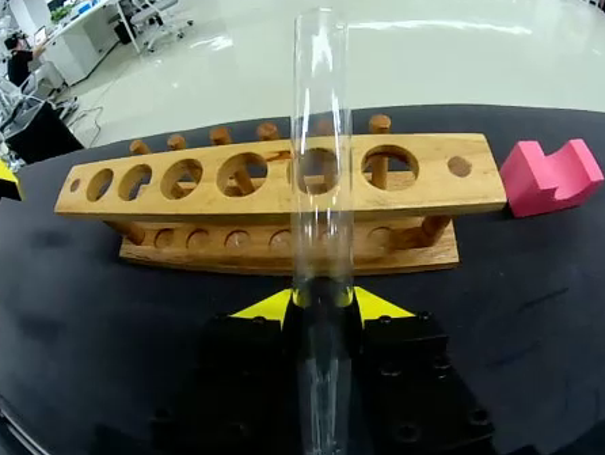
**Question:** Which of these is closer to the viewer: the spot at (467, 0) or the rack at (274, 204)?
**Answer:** the rack at (274, 204)

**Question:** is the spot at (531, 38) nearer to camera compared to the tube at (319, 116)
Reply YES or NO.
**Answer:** NO

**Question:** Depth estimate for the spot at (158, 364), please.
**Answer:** 0.5 ft

